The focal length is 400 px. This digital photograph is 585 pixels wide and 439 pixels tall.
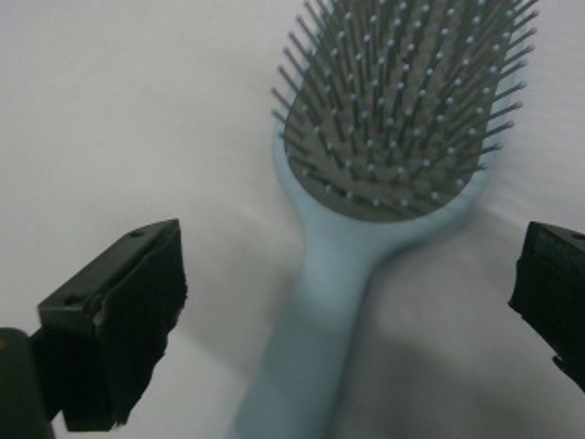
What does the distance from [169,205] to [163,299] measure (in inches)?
2.86

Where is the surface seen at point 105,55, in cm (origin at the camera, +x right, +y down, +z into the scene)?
(-8.2, -7.2, 17.6)

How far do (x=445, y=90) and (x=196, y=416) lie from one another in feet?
0.416

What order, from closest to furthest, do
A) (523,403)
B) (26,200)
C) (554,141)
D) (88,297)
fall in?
(88,297) < (523,403) < (554,141) < (26,200)

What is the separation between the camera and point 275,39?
165 mm

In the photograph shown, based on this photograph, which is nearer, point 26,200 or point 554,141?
point 554,141

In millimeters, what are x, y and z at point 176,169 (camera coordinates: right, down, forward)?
(-44, -19, 154)

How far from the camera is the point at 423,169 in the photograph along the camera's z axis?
116 mm

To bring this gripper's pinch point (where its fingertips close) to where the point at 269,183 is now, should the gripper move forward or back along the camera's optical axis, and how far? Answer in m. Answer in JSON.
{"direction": "forward", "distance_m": 0.034}

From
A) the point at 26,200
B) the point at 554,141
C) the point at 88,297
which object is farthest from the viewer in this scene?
the point at 26,200

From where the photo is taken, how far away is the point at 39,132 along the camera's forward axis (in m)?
0.169

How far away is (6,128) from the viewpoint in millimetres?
172

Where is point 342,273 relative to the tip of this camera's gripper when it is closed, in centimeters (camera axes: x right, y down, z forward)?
(0.2, 0.9, 0.5)

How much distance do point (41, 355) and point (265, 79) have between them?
0.127m

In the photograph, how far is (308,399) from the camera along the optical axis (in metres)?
0.111

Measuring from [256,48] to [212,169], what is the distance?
0.056 m

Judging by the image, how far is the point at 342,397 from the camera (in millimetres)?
122

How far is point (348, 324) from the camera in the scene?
0.116m

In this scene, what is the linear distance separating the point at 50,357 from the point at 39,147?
0.436ft

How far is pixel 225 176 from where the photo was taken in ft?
0.491

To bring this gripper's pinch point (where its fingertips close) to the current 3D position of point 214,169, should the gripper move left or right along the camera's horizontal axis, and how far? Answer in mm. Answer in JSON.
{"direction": "left", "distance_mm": 42}

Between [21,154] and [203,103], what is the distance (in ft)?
0.258

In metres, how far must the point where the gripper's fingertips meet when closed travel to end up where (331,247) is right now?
0.007

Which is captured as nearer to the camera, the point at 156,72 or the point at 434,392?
the point at 434,392

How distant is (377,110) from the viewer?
12.1 cm

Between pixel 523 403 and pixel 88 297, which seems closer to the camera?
pixel 88 297

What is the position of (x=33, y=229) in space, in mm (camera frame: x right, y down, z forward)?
(-99, 4, 155)
